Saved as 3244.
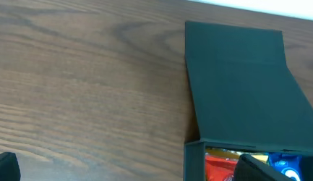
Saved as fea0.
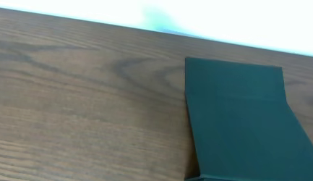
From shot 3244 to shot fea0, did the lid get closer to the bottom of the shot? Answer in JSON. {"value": "yes"}
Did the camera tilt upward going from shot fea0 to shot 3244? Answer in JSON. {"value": "no"}
